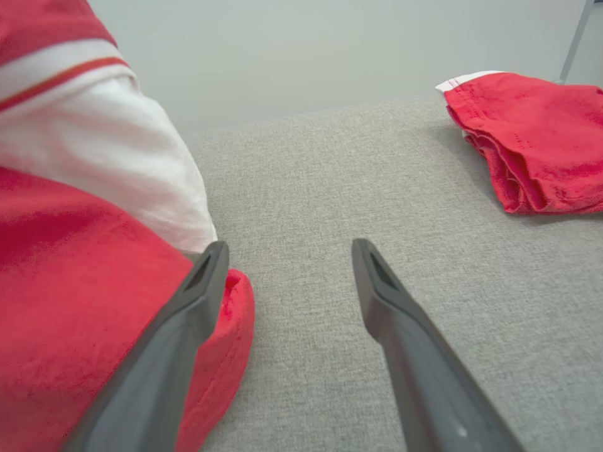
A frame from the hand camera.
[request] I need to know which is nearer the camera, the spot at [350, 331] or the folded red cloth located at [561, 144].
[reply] the spot at [350, 331]
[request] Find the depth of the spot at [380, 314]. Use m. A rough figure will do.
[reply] 0.08 m
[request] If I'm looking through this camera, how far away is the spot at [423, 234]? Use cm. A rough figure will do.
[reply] 21 cm
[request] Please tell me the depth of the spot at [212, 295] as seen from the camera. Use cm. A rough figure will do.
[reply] 9 cm
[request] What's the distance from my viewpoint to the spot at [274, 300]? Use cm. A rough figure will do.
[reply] 18 cm
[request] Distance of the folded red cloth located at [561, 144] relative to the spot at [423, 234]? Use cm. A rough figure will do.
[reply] 12 cm
